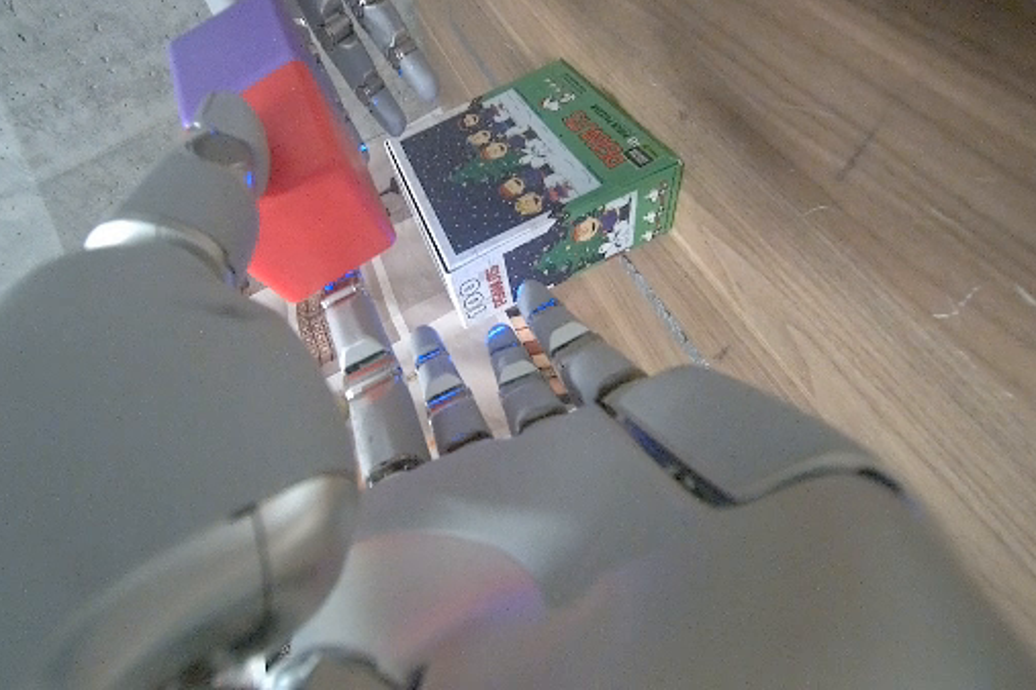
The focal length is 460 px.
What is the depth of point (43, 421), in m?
0.04
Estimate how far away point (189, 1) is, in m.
0.67
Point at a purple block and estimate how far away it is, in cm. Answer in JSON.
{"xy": [225, 56], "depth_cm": 13.8}
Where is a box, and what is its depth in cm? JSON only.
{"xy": [538, 176], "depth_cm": 28.9}
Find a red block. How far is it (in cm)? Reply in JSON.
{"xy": [325, 223], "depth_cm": 12.9}
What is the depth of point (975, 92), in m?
0.13
